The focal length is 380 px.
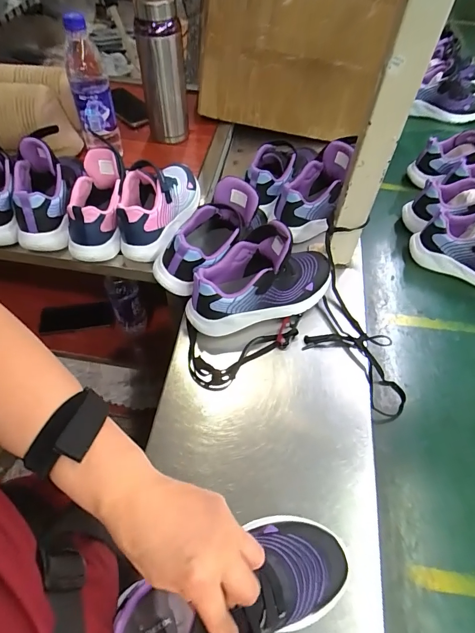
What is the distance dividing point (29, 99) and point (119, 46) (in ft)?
6.76

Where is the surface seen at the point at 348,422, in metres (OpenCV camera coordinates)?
(0.139, 0.134, 0.483)

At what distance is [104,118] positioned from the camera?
66.6cm

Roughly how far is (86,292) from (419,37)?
826mm

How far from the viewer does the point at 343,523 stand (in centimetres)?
41.6

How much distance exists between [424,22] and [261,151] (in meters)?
0.34

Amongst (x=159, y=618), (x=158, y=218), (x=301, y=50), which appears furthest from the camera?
(x=301, y=50)

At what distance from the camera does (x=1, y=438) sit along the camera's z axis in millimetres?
262

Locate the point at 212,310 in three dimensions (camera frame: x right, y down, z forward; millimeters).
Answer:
(-32, -7, 507)

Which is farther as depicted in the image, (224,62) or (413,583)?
(224,62)

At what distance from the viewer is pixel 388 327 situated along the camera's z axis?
1.974 feet

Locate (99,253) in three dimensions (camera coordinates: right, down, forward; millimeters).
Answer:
(-201, -92, 557)

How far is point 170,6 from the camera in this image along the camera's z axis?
0.61 metres

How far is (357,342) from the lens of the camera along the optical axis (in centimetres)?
54.8

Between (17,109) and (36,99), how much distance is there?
1.56 inches

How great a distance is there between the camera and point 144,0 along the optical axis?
24.22 inches

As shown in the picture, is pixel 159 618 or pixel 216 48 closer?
pixel 159 618

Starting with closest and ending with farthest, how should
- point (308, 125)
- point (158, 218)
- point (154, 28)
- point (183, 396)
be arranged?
point (183, 396), point (158, 218), point (154, 28), point (308, 125)

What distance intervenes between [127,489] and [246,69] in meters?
0.77

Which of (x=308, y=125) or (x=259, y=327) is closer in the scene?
(x=259, y=327)

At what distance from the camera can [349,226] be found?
1.862 ft

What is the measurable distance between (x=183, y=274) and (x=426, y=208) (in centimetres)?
45.7

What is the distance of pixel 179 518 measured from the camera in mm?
270
